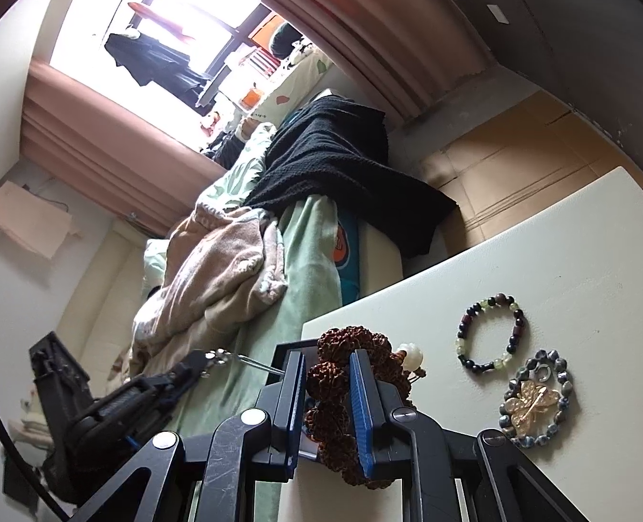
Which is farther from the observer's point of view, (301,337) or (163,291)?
(163,291)

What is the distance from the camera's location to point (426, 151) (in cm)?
120.4

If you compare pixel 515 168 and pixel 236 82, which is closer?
pixel 515 168

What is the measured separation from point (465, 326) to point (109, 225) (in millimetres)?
2722

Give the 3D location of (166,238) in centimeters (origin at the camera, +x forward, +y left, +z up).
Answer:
(212.5, 123.9, 20.1)

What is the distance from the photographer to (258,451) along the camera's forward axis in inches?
2.56

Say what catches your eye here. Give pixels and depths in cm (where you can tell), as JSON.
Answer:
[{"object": "matte cream table", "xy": [584, 267]}, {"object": "bracelet", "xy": [338, 411]}, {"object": "gold dragonfly brooch", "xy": [531, 403], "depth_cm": 14.5}, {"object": "smooth white bead", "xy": [409, 356]}]

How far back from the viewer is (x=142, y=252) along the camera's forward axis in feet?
7.210

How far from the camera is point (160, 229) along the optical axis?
2.160 m

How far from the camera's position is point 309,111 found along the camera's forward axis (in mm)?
1072

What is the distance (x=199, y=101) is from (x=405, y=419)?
1983 millimetres

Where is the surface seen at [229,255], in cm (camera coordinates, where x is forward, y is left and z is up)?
(58.2, 18.7, 1.2)

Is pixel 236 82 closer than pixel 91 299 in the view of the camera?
Yes

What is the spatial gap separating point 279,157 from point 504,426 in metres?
1.127

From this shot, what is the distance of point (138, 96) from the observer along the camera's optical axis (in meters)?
1.568

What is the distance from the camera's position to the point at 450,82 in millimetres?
1194

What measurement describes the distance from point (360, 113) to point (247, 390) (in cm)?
102.6

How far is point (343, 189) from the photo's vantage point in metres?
0.694
